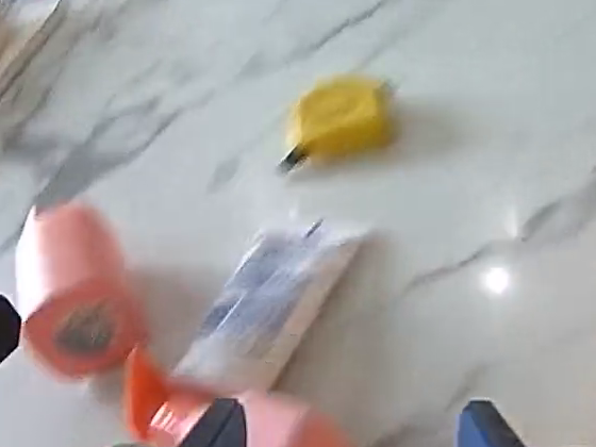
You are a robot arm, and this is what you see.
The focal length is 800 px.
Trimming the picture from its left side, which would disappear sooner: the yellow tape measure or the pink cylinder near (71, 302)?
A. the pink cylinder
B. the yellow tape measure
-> A
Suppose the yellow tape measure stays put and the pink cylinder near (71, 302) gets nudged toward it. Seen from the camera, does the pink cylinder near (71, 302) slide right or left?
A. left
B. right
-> B
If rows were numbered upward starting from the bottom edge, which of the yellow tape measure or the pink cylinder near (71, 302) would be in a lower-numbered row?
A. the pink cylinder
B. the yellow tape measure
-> A
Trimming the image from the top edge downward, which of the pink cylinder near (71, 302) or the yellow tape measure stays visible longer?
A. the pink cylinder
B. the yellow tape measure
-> A
